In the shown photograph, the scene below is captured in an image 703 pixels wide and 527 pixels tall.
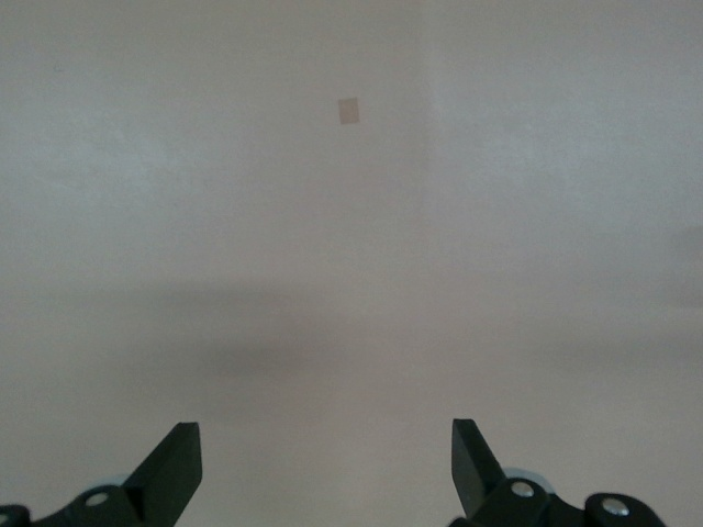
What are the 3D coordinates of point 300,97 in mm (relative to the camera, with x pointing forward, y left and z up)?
(514, 66, 207)

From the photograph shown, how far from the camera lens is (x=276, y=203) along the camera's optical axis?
53.5 centimetres

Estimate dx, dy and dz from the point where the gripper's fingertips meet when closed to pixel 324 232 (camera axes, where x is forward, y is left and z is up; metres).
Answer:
(0.372, 0.028, 0.108)

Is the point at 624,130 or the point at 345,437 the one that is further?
the point at 345,437

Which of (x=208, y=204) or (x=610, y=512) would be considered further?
(x=208, y=204)

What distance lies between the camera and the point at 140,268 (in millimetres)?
558

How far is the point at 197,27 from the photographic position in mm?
510

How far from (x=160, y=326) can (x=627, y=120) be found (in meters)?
0.636

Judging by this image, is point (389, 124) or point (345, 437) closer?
point (389, 124)

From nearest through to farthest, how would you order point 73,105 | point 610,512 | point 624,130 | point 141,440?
point 610,512, point 624,130, point 73,105, point 141,440

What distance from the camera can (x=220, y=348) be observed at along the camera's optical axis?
1.859ft

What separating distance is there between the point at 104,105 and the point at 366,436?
544 millimetres

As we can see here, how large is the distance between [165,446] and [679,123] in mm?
610

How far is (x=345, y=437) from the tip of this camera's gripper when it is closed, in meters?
0.442

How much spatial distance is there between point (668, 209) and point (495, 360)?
0.275m

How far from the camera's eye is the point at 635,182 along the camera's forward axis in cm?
50.5

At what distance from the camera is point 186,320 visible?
564 mm

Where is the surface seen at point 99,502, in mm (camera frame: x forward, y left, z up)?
(101, 61, -56)

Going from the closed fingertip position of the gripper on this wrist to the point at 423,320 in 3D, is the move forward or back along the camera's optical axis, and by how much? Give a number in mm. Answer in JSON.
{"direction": "forward", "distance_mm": 380}

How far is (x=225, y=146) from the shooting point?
1.733 ft

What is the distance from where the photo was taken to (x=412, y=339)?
0.549 metres

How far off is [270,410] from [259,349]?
0.281ft

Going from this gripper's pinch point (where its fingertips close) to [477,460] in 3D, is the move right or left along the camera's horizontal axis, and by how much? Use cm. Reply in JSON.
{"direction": "right", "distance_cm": 4.5}

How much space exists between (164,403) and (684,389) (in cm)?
68.4

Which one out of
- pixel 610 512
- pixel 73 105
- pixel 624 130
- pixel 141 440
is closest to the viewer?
pixel 610 512

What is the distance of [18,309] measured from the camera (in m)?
0.576

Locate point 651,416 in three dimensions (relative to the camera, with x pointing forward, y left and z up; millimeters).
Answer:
(544, -383, -191)
